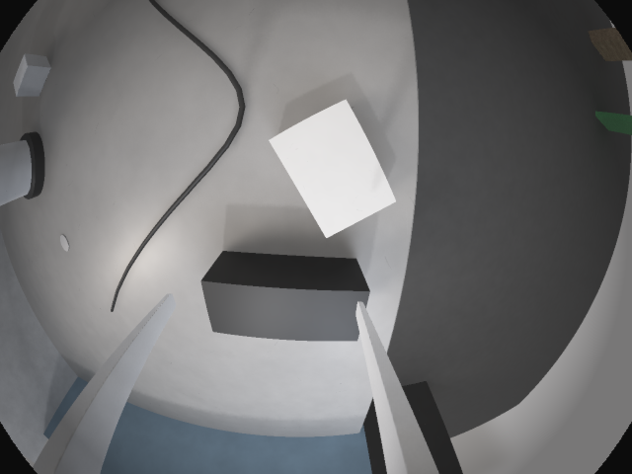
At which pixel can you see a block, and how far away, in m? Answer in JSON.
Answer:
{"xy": [334, 168], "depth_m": 0.125}

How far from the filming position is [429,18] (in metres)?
0.56

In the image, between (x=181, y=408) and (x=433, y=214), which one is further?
(x=433, y=214)

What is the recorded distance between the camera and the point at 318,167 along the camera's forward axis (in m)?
0.12

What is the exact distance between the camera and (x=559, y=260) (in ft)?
3.48

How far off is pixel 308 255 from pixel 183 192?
111mm

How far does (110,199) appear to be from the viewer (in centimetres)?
15.0

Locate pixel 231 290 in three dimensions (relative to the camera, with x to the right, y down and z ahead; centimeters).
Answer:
(-5.3, 3.4, 13.4)

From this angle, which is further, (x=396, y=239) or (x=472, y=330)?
(x=472, y=330)

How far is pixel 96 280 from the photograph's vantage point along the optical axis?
0.600ft

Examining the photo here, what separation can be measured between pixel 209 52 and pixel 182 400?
475 millimetres

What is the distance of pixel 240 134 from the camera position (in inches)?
5.56

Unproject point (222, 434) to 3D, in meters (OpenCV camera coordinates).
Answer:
(-0.193, 0.407, 0.317)

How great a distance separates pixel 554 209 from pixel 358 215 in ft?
5.70

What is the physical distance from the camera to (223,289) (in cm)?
13.4

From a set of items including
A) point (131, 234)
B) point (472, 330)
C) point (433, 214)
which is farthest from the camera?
point (472, 330)

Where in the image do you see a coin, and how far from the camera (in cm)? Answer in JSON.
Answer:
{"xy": [64, 242], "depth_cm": 16.0}

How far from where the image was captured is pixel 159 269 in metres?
0.18

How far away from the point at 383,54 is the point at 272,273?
6.91 inches
